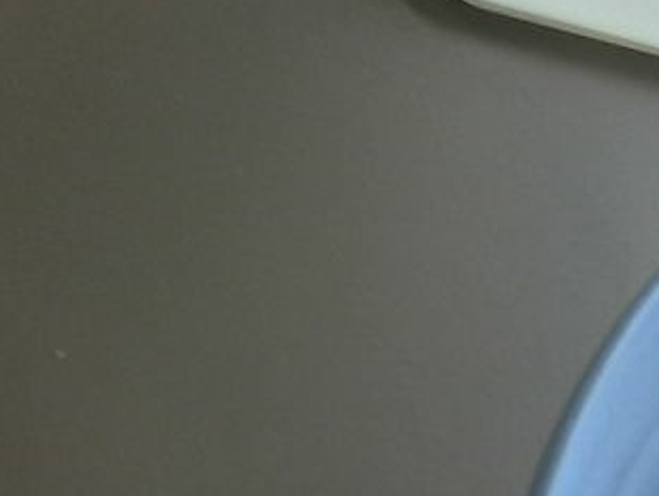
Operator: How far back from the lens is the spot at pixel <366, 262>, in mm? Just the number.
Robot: 329
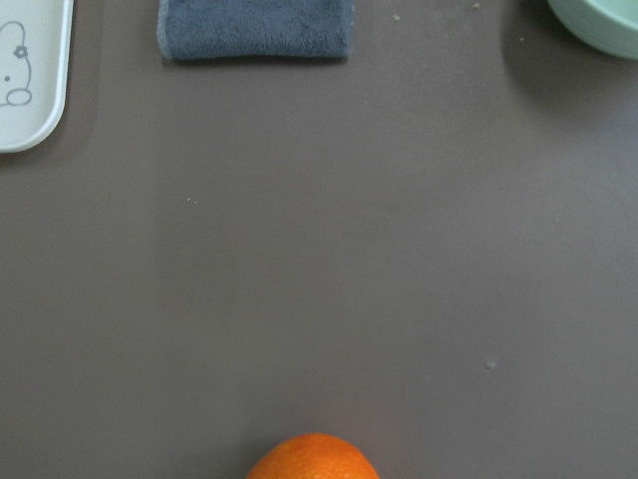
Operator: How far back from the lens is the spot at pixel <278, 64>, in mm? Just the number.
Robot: 299
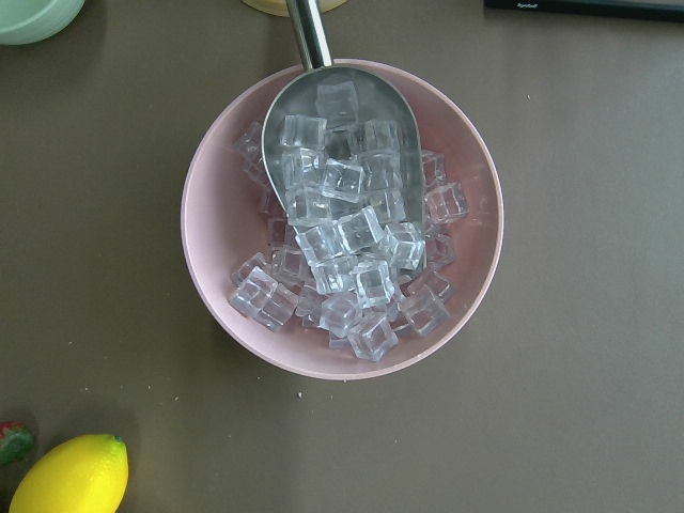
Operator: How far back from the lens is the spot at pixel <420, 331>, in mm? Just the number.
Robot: 323
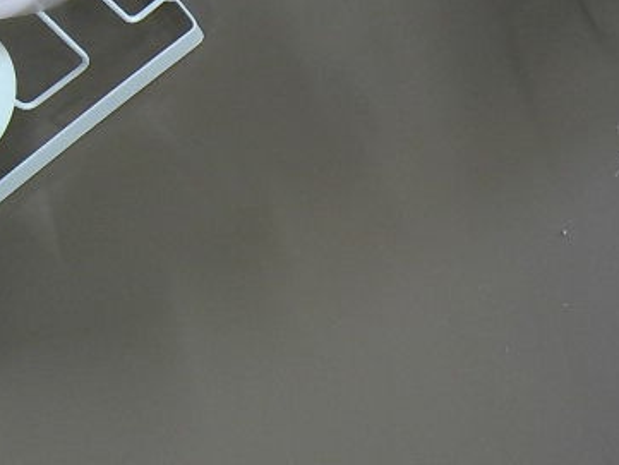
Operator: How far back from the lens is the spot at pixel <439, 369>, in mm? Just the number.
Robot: 394
